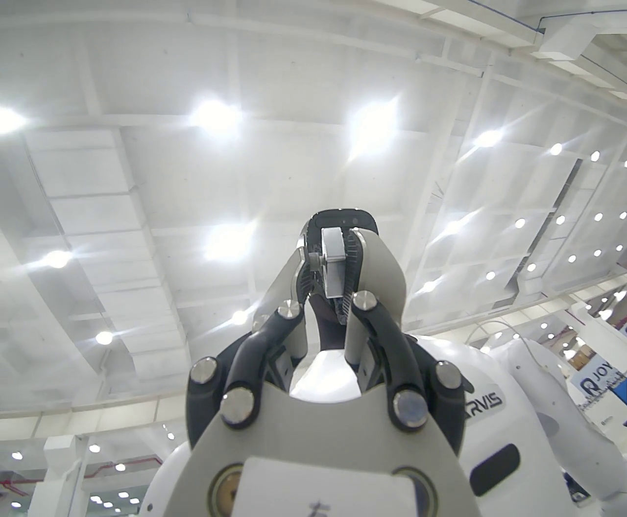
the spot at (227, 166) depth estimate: 349cm
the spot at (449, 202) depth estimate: 410cm
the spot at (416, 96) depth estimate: 343cm
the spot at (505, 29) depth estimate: 291cm
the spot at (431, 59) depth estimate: 323cm
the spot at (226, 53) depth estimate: 299cm
